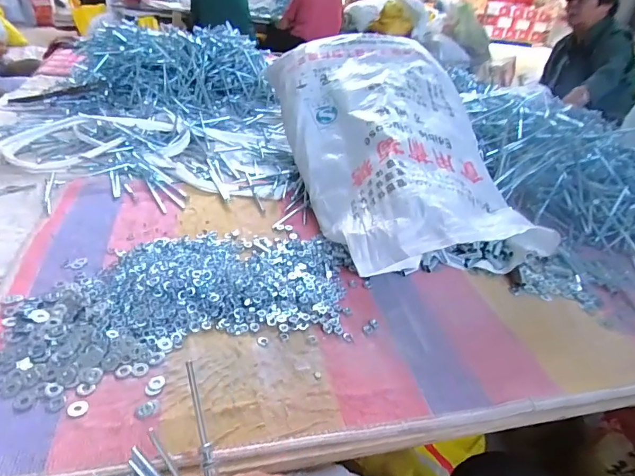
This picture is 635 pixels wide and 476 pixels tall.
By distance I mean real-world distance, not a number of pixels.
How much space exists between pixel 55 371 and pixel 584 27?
6.596 feet

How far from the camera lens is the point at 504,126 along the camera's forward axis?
965mm

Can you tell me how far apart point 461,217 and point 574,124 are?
48.0cm

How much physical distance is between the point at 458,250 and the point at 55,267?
2.218ft

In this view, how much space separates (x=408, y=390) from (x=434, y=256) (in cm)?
30.7

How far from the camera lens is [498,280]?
772mm

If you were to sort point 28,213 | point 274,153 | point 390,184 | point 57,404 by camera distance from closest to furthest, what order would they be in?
point 57,404
point 390,184
point 28,213
point 274,153

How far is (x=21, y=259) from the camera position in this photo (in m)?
0.64

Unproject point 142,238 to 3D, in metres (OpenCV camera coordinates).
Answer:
(-0.307, 0.000, 0.735)

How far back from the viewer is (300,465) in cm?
45.3

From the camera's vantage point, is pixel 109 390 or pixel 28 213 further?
pixel 28 213

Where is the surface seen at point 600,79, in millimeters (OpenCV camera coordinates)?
(1035, -579, 1536)

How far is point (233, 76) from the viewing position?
1309 mm

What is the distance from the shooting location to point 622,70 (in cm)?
151.2

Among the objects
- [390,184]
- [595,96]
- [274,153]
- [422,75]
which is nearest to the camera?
[390,184]

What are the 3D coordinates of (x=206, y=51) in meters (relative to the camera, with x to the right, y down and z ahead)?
(-0.346, -0.584, 1.315)

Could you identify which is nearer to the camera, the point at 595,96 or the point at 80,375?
the point at 80,375

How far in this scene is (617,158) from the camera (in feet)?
3.09

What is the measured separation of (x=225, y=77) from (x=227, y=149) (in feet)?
1.20

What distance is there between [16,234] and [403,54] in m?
0.88

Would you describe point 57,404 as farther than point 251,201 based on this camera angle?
No

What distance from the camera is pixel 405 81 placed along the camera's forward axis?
0.91 metres

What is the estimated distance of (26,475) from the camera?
1.279 feet
